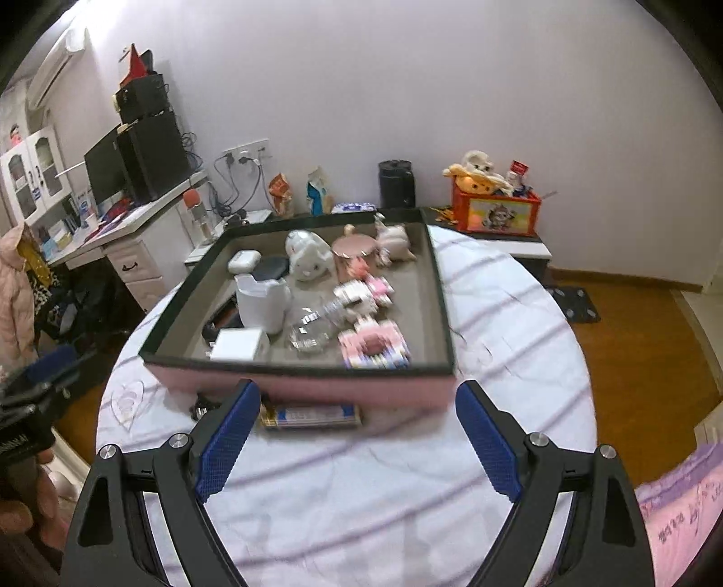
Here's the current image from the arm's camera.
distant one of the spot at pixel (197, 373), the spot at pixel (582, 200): The spot at pixel (582, 200)
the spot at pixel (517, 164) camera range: 34.9 inches
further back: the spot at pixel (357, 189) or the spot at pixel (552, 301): The spot at pixel (357, 189)
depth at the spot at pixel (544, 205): 39.9 inches
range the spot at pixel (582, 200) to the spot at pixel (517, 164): 17.5 inches
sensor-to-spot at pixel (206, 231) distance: 41.3 inches
